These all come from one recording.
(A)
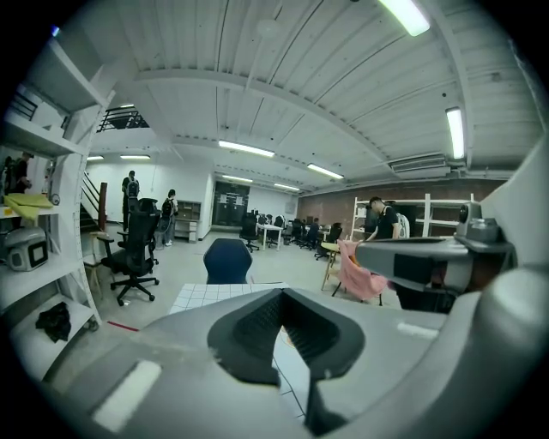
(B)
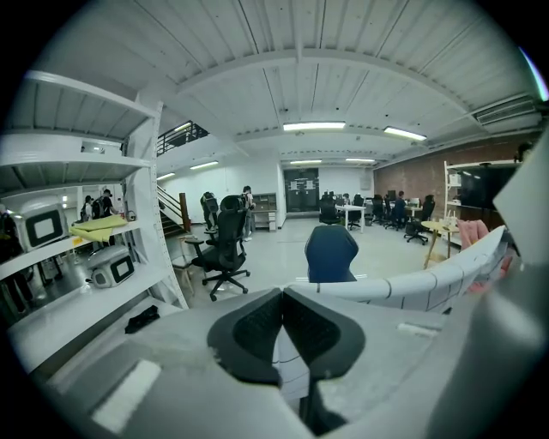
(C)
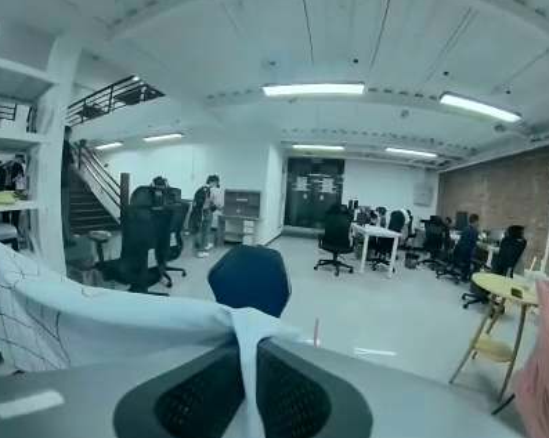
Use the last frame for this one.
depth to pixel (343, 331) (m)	1.77
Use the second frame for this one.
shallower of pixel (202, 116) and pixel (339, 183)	pixel (202, 116)
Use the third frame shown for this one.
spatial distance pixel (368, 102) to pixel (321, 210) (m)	2.77
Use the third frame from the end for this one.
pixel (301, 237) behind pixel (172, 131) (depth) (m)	3.00
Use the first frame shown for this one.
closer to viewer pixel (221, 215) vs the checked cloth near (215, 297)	checked cloth near (215, 297)
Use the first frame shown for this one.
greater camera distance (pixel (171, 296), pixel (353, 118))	pixel (353, 118)
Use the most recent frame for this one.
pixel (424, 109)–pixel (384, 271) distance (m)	2.79
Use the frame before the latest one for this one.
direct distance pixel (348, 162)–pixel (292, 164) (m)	2.35
